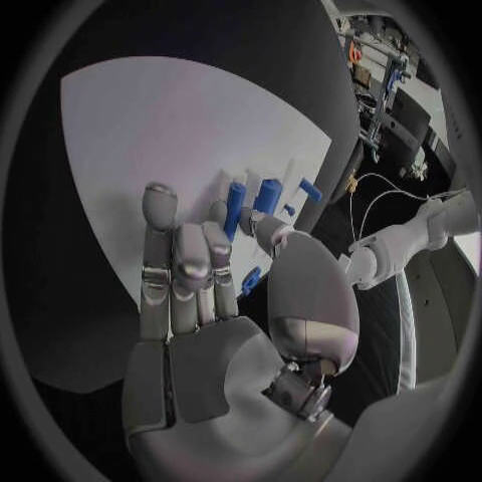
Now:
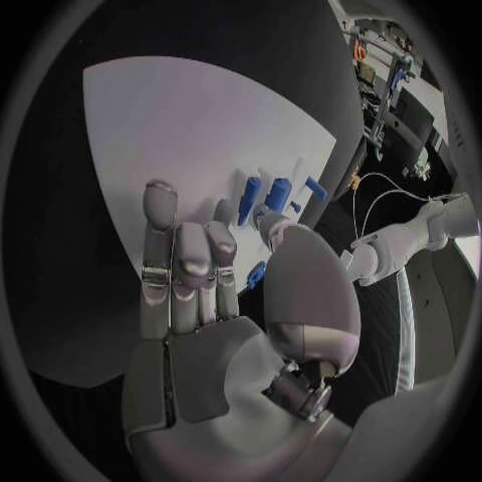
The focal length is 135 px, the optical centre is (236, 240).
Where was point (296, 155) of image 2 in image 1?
[289, 155]
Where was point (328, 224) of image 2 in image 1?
[325, 228]
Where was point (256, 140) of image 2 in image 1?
[243, 139]
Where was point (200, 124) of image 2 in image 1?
[179, 123]
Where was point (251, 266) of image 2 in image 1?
[245, 272]
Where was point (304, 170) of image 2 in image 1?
[297, 171]
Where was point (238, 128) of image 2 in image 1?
[222, 126]
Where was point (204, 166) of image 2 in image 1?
[186, 168]
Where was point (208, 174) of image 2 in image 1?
[191, 176]
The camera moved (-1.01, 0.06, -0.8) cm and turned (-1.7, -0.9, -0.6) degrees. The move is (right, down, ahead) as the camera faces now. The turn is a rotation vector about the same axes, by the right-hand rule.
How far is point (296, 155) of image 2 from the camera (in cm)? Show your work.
Match in image 1: (289, 155)
Lens distortion: too large to triangulate
Depth by eye ≈ 16.4 cm
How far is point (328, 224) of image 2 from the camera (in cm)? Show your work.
Match in image 1: (325, 228)
Lens distortion: too large to triangulate
Depth by eye ≈ 170.7 cm
